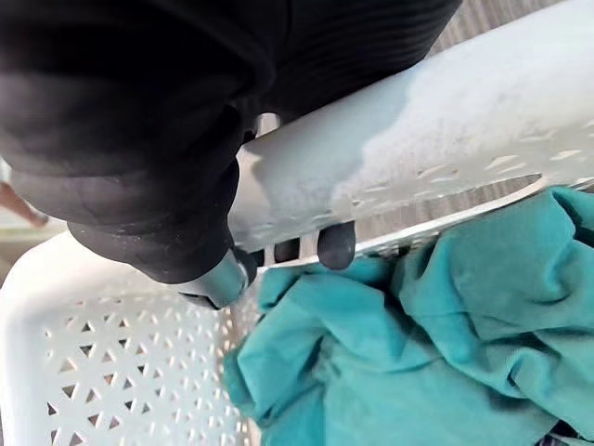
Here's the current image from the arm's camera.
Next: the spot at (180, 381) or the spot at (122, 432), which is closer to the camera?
the spot at (122, 432)
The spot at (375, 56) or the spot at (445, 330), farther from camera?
the spot at (445, 330)
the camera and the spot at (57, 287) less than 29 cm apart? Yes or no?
yes
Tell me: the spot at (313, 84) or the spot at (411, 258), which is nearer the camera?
the spot at (313, 84)
